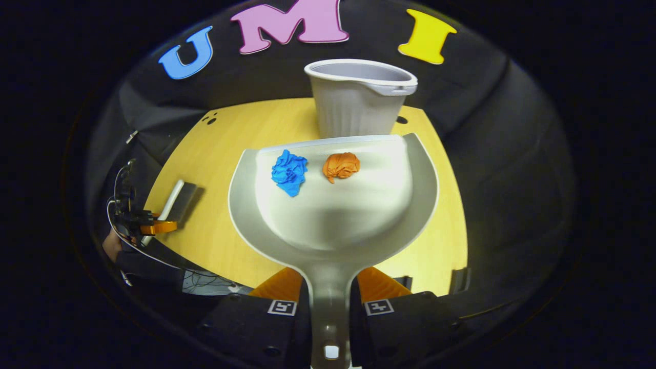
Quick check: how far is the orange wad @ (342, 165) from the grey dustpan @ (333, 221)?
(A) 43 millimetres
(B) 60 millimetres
(B)
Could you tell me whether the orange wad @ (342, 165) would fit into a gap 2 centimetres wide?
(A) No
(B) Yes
(A)
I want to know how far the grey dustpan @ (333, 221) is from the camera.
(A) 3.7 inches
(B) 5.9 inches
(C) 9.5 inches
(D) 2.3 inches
(B)
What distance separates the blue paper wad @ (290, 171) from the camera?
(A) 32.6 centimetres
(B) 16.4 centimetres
(B)
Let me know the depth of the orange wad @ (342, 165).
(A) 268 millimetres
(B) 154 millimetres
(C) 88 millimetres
(B)
